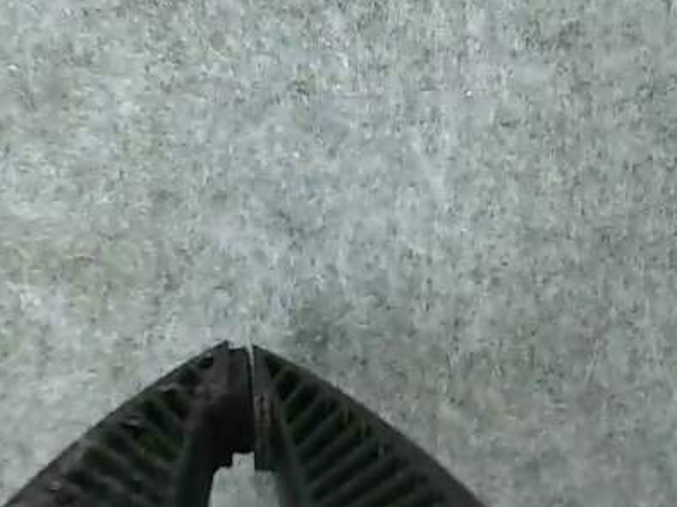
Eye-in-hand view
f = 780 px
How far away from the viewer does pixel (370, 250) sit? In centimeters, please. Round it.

It's about 15 centimeters away.

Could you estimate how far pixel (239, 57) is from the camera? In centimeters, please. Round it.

About 15 centimeters from the camera.

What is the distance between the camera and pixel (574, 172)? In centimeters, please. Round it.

About 15 centimeters from the camera.

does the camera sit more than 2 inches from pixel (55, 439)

Yes.

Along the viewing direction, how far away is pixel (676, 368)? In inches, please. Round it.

Pixel (676, 368) sits about 6 inches away.

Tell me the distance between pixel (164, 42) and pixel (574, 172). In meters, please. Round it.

The distance is about 0.08 meters.

